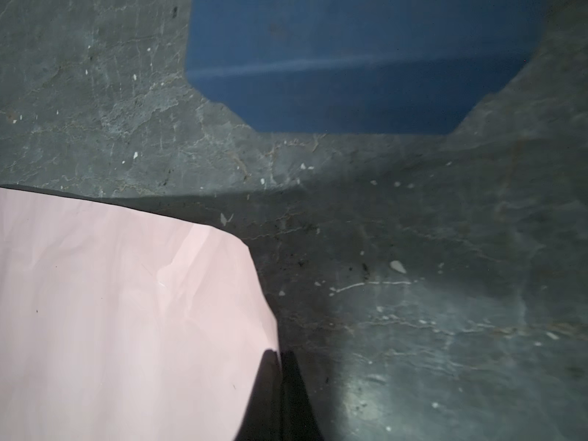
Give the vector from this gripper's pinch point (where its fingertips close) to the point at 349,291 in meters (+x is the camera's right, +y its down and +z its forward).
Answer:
(0.042, -0.008, 0.067)

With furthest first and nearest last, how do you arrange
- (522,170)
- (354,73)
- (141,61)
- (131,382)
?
(141,61) → (131,382) → (522,170) → (354,73)

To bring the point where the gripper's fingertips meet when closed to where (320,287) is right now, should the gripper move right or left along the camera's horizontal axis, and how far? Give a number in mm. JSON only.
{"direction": "right", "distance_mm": 24}

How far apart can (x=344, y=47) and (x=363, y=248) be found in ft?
0.345

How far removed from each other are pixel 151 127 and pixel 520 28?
240mm

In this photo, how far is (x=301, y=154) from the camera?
17.4 centimetres

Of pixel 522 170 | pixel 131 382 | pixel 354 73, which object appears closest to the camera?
pixel 354 73

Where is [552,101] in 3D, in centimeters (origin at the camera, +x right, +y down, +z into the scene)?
(13.1, -5.7, 13.5)

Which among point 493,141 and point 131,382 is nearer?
point 493,141

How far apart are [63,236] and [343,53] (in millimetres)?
311

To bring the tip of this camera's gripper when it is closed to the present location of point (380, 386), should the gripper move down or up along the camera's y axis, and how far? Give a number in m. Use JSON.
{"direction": "down", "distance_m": 0.045}

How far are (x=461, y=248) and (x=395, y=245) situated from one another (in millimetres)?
34

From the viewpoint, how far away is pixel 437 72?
0.295 ft

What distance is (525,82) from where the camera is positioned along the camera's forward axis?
0.138 meters

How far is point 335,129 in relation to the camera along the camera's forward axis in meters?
0.158

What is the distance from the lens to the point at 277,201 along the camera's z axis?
178 millimetres

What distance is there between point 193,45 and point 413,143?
12.9cm

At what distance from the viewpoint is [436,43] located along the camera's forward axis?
8.2 centimetres

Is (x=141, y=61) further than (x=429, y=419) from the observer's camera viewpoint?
Yes

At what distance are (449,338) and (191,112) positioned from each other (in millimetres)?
235

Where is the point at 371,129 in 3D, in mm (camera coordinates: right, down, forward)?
(46, -52, 154)

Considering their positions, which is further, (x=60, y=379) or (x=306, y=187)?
(x=60, y=379)

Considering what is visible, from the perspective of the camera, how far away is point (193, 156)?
20.1 centimetres

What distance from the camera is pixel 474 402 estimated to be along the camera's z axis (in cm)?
14.1

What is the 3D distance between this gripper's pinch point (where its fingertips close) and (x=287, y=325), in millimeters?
81

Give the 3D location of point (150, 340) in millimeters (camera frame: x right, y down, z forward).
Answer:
(-117, 92, 195)

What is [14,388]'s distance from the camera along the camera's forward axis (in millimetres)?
244
